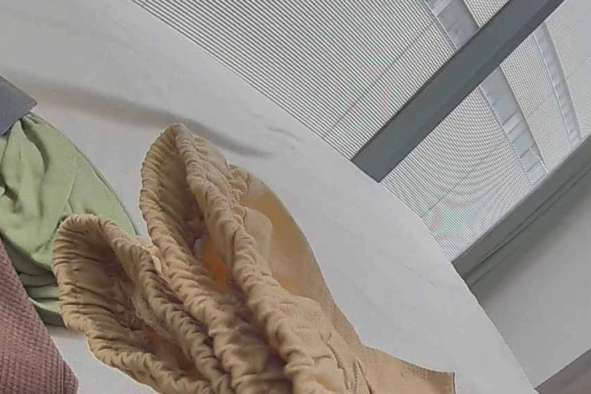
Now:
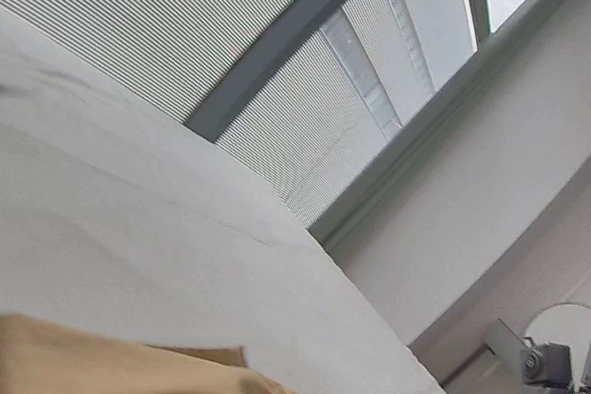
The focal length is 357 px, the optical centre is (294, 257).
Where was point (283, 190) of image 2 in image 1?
[434, 229]
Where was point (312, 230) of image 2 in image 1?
[456, 266]
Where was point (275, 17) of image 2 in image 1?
[439, 68]
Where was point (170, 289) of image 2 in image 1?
[400, 326]
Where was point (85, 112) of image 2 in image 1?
[308, 168]
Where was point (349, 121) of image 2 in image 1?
[500, 165]
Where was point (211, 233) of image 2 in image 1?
[406, 278]
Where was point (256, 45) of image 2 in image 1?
[420, 94]
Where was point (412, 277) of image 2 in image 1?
[546, 323]
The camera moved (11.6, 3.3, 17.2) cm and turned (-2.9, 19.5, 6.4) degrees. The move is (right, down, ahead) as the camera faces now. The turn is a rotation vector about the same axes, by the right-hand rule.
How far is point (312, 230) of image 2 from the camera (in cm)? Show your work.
Match in image 1: (456, 266)
Lens distortion: too large to triangulate
Depth by eye ≈ 206.9 cm
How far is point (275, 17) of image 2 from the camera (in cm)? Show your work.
Match in image 1: (439, 68)
Lens distortion: too large to triangulate
Depth by eye ≈ 123.4 cm
